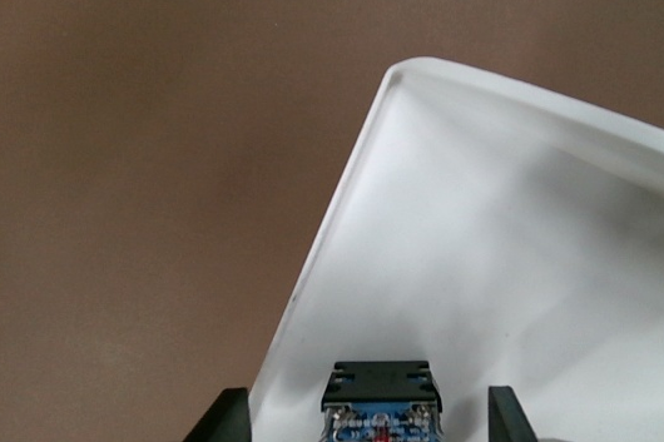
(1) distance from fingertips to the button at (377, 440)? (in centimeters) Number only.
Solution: 2.6
